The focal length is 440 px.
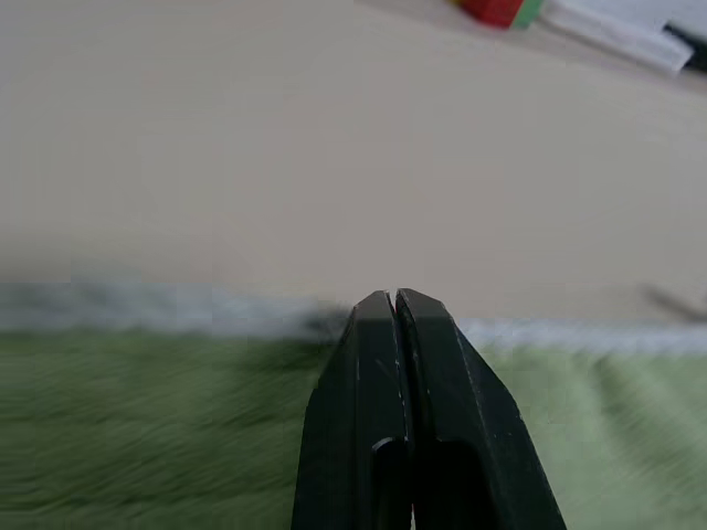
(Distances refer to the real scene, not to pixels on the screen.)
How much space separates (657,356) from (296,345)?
112mm

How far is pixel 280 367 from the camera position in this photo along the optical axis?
0.091 metres

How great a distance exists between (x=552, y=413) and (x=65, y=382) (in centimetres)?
10.6

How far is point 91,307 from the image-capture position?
0.291 ft

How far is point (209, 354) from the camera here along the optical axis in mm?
88

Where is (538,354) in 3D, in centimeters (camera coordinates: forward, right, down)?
(11.4, 4.8, 2.4)

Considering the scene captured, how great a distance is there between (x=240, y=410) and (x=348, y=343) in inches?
1.02

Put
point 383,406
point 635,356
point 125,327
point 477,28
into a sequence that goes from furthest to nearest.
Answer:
point 477,28, point 635,356, point 125,327, point 383,406

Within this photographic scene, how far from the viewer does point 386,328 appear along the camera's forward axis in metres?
0.078

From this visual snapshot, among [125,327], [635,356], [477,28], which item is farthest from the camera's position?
[477,28]

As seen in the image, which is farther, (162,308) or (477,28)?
(477,28)

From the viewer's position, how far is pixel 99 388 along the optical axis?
7.8cm

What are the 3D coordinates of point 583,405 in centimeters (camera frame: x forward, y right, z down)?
(11.0, 5.9, 3.6)

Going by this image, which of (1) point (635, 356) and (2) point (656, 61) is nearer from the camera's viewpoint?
(1) point (635, 356)

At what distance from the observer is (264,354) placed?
0.092 meters

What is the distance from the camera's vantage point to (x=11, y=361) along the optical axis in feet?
0.253

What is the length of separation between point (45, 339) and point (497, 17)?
48.8 cm

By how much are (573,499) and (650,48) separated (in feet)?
2.067

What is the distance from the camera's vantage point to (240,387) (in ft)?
0.282

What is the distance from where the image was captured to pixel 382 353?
0.071 m

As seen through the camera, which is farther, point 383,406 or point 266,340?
point 266,340

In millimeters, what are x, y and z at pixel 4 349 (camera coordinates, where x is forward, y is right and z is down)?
(79, -64, 15)
